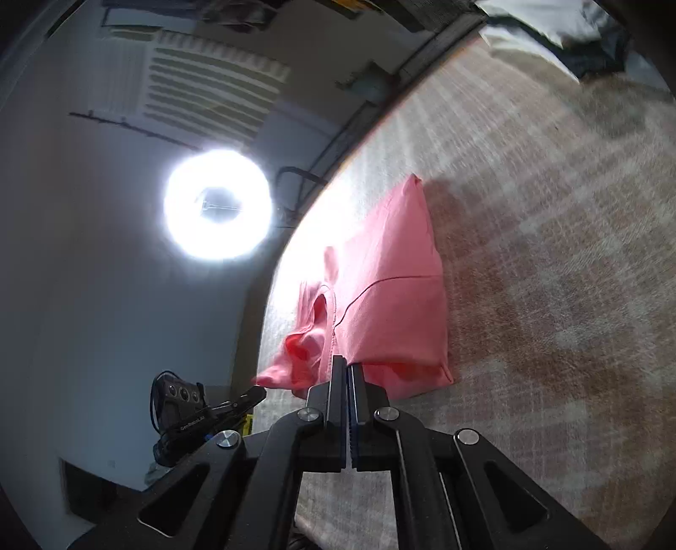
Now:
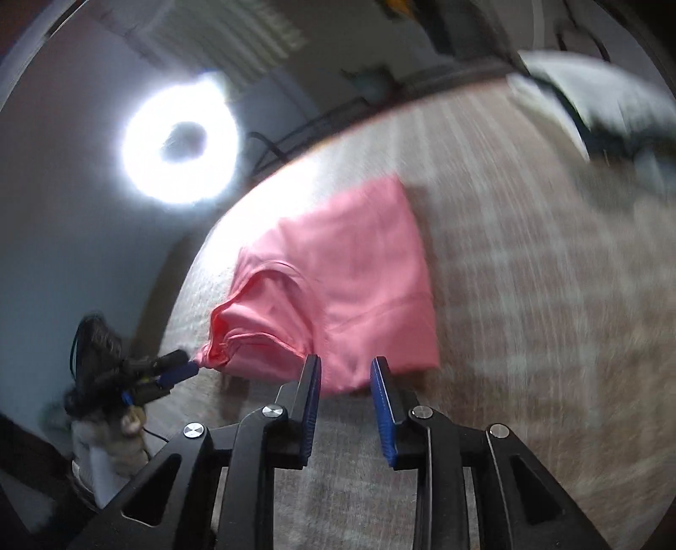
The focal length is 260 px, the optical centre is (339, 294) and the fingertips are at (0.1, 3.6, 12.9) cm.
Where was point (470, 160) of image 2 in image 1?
[476, 132]
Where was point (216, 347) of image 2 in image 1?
[293, 377]
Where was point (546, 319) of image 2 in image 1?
[587, 278]
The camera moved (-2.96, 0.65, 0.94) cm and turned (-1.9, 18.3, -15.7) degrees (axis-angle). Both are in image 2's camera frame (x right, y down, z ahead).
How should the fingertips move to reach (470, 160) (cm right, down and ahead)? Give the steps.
Match in image 1: (476, 132)
Lens distortion: too large to triangulate
Depth ~ 22.1 cm
Right of the camera ~ 13.8 cm
Down from the camera ~ -14.1 cm
Offset = (right, down, depth) - fingertips = (13.8, -14.1, 22.1) - (0.1, 3.6, 12.9) = (13.7, -17.7, 9.2) cm
Between the fingers? no
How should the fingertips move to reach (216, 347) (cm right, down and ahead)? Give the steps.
Match in image 1: (293, 377)
Lens distortion: too large to triangulate
Depth ~ 24.1 cm
Right of the camera ~ -12.6 cm
Down from the camera ~ 5.4 cm
Offset = (right, down, depth) - fingertips = (-12.6, 5.4, 24.1) - (0.1, 3.6, 12.9) = (-12.7, 1.8, 11.2) cm
Between the fingers? no
